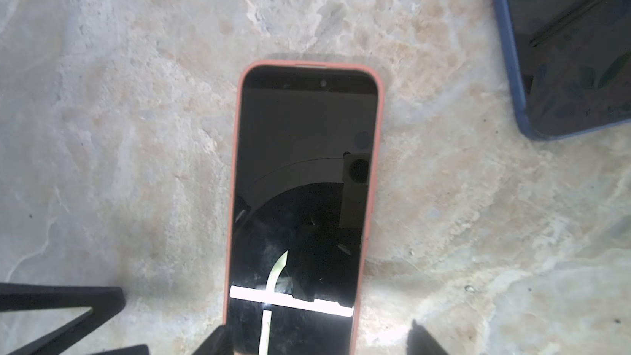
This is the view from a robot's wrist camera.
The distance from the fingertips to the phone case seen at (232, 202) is 81 millimetres.
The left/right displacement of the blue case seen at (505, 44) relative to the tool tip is 88 millimetres right.
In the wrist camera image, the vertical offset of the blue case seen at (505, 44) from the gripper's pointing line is 92 millimetres up.
